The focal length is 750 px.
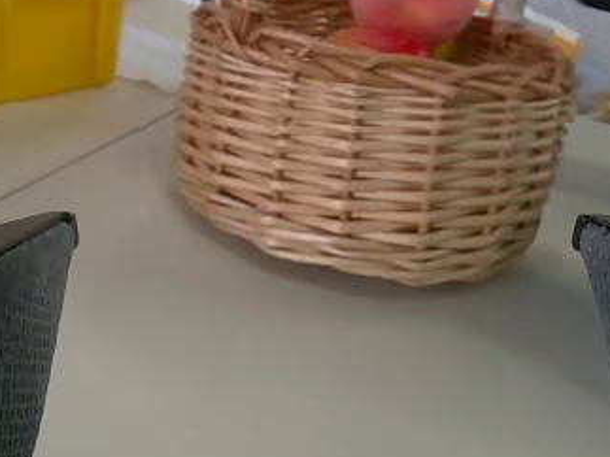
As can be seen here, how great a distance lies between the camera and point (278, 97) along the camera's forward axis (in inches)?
12.35

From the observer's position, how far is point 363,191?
12.53 inches

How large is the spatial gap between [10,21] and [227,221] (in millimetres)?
229

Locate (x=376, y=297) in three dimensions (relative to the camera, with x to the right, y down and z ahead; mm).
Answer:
(32, 31, 340)

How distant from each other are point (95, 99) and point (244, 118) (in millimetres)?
234

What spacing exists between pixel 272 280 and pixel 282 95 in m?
0.084

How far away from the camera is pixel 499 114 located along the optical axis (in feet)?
1.032

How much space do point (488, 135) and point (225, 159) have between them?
4.55 inches

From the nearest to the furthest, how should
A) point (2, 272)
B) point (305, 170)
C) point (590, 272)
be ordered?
1. point (2, 272)
2. point (590, 272)
3. point (305, 170)

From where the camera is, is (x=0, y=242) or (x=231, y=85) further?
(x=231, y=85)

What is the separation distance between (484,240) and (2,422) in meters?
0.288

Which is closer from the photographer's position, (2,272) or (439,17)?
(2,272)

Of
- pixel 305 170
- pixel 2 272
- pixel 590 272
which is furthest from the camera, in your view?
pixel 305 170

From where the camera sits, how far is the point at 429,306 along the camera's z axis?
0.341 m

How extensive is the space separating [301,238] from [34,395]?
0.248m

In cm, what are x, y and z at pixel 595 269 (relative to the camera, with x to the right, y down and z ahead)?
(4.0, 0.5, 10.4)

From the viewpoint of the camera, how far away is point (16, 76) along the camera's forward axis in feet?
1.582

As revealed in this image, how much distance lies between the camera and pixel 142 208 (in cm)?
38.2

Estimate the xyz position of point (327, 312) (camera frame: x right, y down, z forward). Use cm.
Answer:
(0.9, 3.6, 32.3)

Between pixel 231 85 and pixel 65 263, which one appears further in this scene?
pixel 231 85

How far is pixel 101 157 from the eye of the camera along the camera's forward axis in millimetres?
433

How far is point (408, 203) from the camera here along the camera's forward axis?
318mm

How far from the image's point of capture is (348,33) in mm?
414
